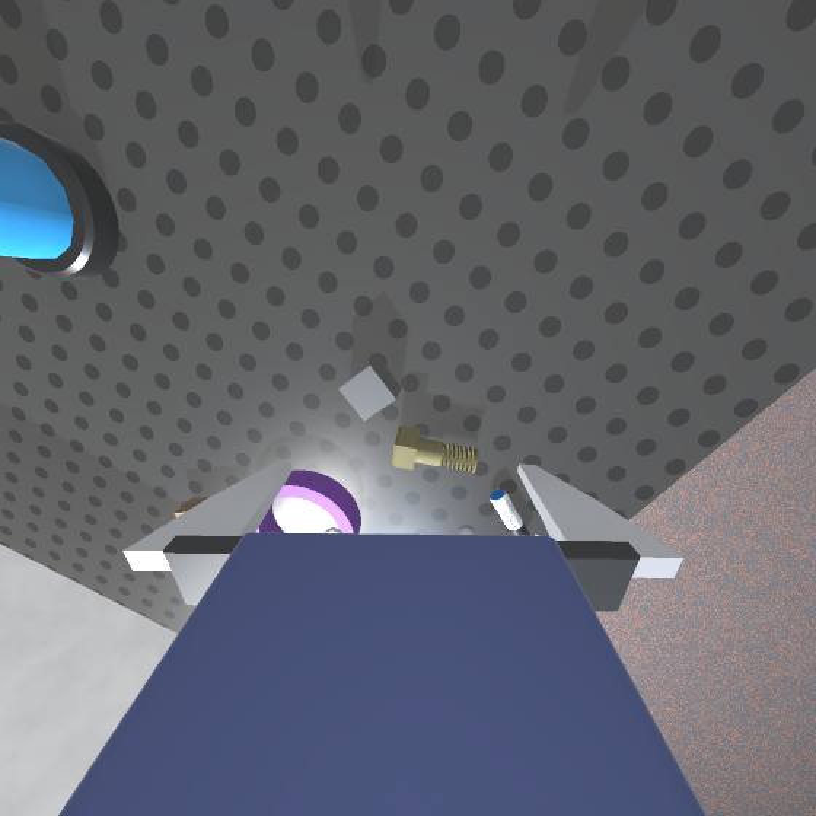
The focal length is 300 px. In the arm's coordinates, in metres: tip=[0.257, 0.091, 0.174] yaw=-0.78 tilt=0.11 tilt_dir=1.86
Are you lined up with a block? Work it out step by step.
Block: at (370, 389)
Where the gripper would land: (421, 394)
Gap right in the image ≈ -0.033 m
Gap up in the image ≈ 0.011 m
Image right, in the arm's axes = (cos(yaw), sin(yaw)) = (cos(-0.78), sin(-0.78)) = (0.711, -0.703)
Image up, in the arm's axes = (-sin(yaw), cos(yaw)) = (0.703, 0.711)
Move = gap right · image right + gap up · image up = -0.033 · (0.711, -0.703) + 0.011 · (0.703, 0.711) = (-0.016, 0.031) m
Goal = tip + move = (0.257, 0.091) + (-0.016, 0.031) = (0.241, 0.122) m
Length of the move = √((-0.016)² + 0.031²) = 0.035 m
Lined up (within 0.02 m)? 0.035 ≥ 0.02, so no
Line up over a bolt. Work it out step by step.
Bolt: at (430, 452)
Where the gripper would land: (421, 394)
Gap right in the image ≈ 0.009 m
Gap up in the image ≈ -0.038 m
Image right, in the arm's axes = (cos(yaw), sin(yaw)) = (cos(-0.78), sin(-0.78)) = (0.711, -0.703)
Image up, in the arm's axes = (-sin(yaw), cos(yaw)) = (0.703, 0.711)
Move = gap right · image right + gap up · image up = 0.009 · (0.711, -0.703) + (-0.038) · (0.703, 0.711) = (-0.020, -0.033) m
Goal = tip + move = (0.257, 0.091) + (-0.020, -0.033) = (0.237, 0.058) m
Length of the move = √((-0.020)² + (-0.033)²) = 0.039 m
Lined up before moving (within 0.02 m)? 0.039 ≥ 0.02, so no
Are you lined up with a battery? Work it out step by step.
Battery: at (509, 513)
Where the gripper would land: (421, 394)
Gap right in the image ≈ 0.075 m
Gap up in the image ≈ -0.096 m
Image right, in the arm's axes = (cos(yaw), sin(yaw)) = (cos(-0.78), sin(-0.78)) = (0.711, -0.703)
Image up, in the arm's axes = (-sin(yaw), cos(yaw)) = (0.703, 0.711)
Move = gap right · image right + gap up · image up = 0.075 · (0.711, -0.703) + (-0.096) · (0.703, 0.711) = (-0.014, -0.121) m
Goal = tip + move = (0.257, 0.091) + (-0.014, -0.121) = (0.243, -0.030) m
Length of the move = √((-0.014)² + (-0.121)²) = 0.122 m
Lined up (within 0.02 m)? 0.122 ≥ 0.02, so no
